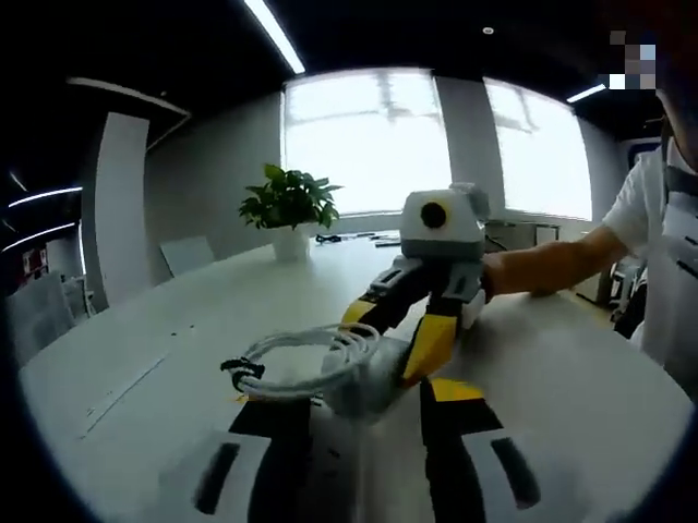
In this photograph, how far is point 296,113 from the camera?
79.67 inches

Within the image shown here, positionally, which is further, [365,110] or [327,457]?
[365,110]

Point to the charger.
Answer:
[365,381]

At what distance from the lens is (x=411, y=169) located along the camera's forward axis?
6.984 feet

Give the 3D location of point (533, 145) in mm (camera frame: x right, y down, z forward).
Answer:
(2085, -1543, 1846)

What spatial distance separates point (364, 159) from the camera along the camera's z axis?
83.97 inches

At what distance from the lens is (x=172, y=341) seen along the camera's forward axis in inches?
9.55

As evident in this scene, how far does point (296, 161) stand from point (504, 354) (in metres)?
2.494

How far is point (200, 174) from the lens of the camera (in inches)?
82.43

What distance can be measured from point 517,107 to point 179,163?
429.4cm

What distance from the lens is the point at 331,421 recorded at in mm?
136

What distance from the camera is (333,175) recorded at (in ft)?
7.204

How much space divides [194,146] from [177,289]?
267.3 cm

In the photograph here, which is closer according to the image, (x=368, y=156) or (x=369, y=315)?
(x=369, y=315)

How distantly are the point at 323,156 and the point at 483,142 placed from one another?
1.734 m

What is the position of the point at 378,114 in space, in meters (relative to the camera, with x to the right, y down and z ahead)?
(0.200, -1.662, 1.991)

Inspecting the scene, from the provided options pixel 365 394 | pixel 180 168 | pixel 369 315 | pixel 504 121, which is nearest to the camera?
pixel 365 394

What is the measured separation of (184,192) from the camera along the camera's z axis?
2137 millimetres
